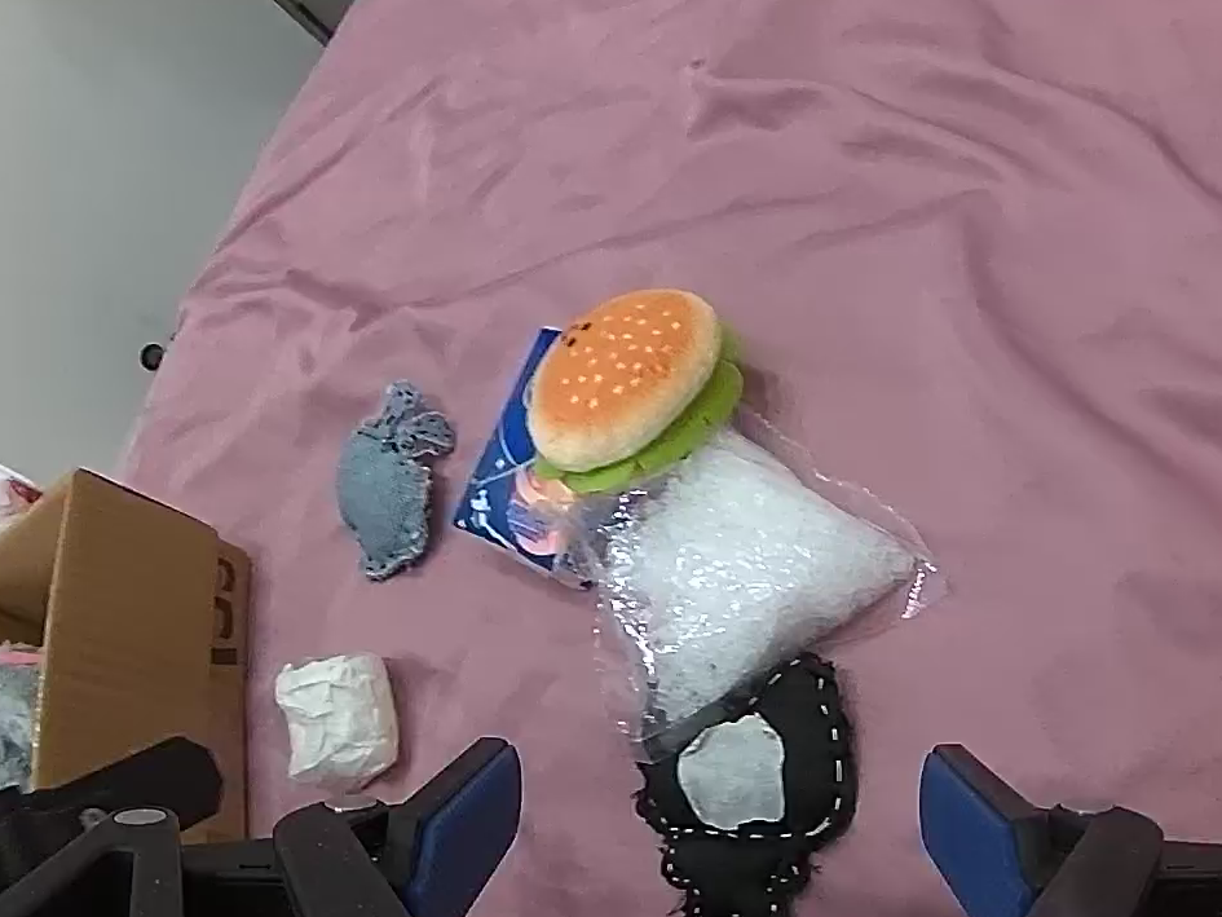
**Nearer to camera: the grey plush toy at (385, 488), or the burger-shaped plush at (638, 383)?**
The burger-shaped plush.

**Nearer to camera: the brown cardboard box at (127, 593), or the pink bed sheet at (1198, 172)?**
The pink bed sheet.

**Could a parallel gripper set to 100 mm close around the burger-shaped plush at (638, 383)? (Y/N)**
Y.

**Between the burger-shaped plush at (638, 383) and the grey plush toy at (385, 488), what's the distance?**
131 mm.

